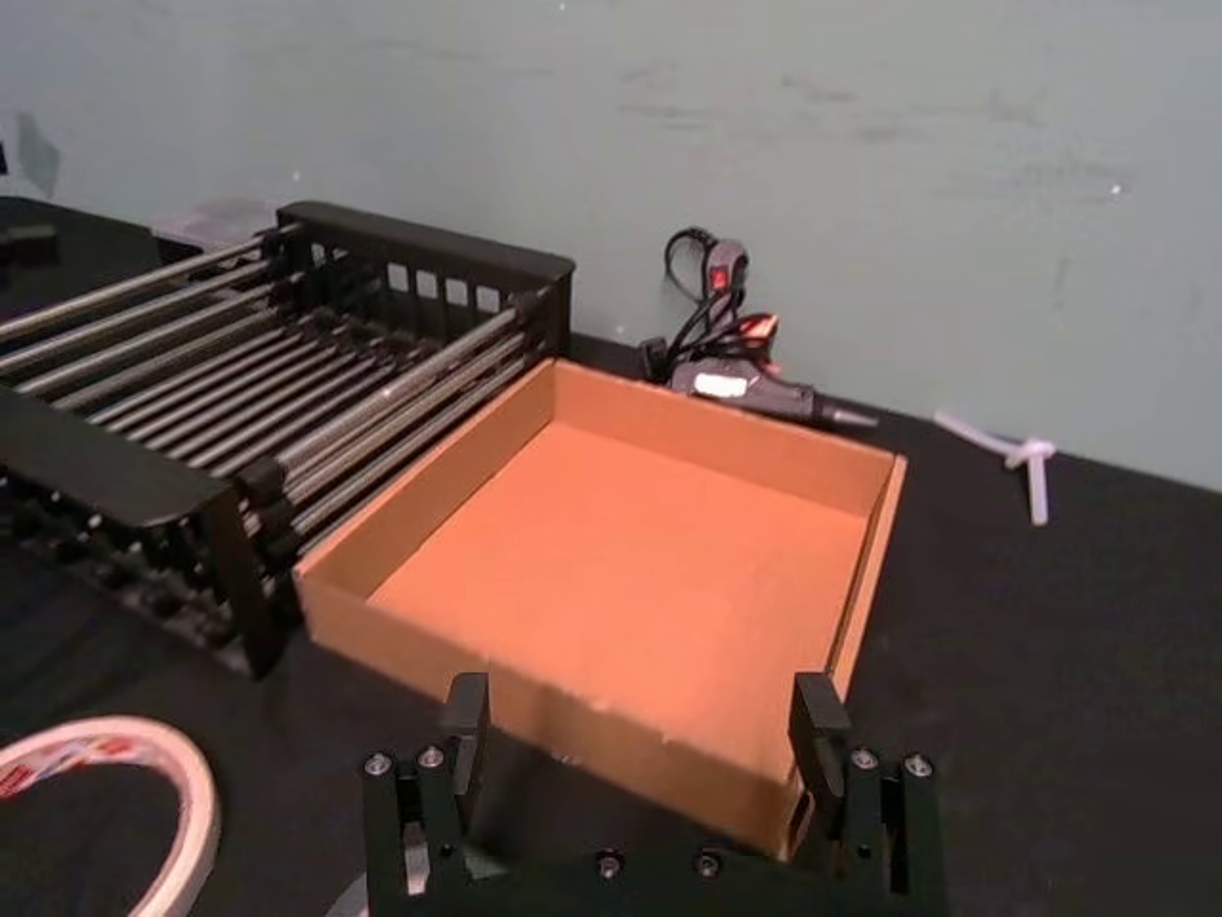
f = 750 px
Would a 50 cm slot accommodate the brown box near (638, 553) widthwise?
yes

